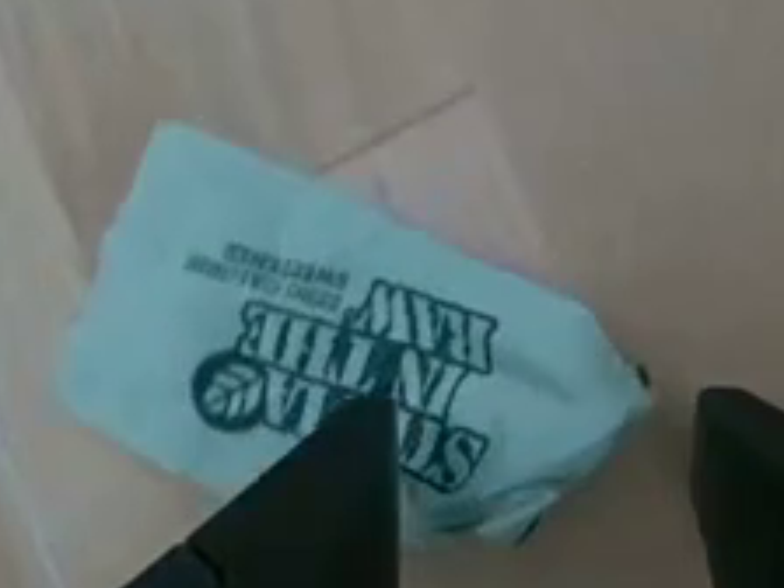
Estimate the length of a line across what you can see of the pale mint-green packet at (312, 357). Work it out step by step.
Actual span: about 5.7 cm
Opposite edges: (103, 259), (578, 482)
Span in the image = sqrt((578 - 103)^2 + (482 - 259)^2) = 525 px
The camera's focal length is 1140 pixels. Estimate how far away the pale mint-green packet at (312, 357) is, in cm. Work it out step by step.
Depth = focal length * actual span / span in the image = 1140 * 5.7 / 525 = 12.4 cm
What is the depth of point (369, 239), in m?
0.122
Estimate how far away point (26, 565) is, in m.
0.125
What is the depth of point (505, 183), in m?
0.121
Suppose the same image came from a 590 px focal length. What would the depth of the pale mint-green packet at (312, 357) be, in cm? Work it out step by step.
Depth = focal length * actual span / span in the image = 590 * 5.7 / 525 = 6.4 cm
